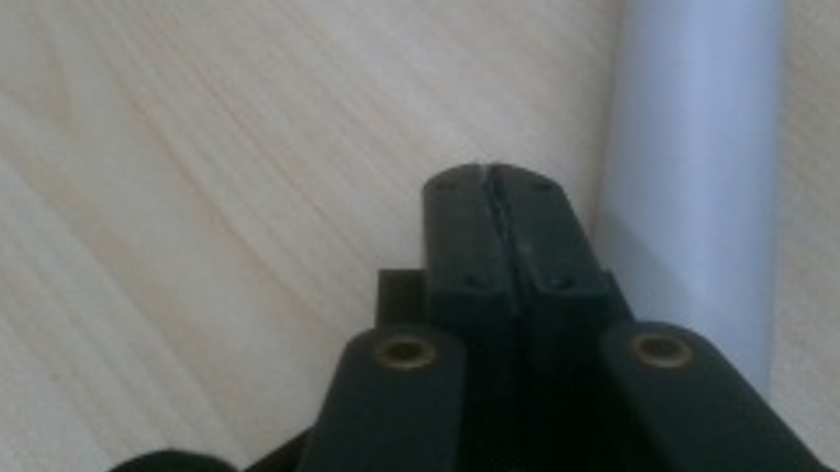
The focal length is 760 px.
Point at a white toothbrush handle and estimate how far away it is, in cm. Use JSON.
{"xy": [687, 215], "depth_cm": 9.4}
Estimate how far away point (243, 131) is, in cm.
13.6
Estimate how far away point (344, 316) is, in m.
0.123
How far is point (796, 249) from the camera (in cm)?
12.3
